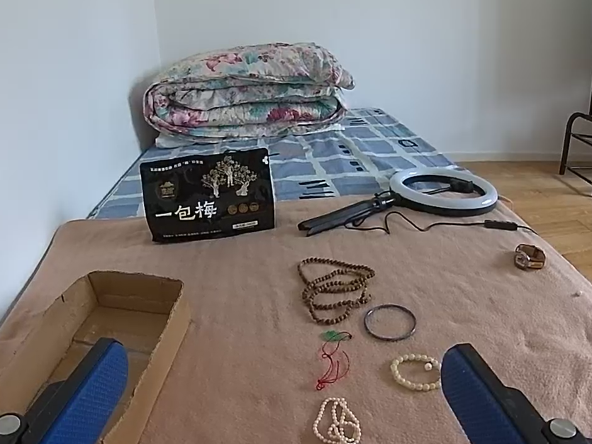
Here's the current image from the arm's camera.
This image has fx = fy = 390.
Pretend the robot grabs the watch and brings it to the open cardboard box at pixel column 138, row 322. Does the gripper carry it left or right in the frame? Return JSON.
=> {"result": "left"}
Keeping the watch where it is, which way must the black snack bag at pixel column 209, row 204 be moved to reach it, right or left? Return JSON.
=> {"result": "right"}
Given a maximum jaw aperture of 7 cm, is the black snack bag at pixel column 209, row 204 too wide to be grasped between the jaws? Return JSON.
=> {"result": true}
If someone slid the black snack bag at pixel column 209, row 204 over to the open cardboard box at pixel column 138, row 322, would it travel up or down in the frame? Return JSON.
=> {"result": "down"}
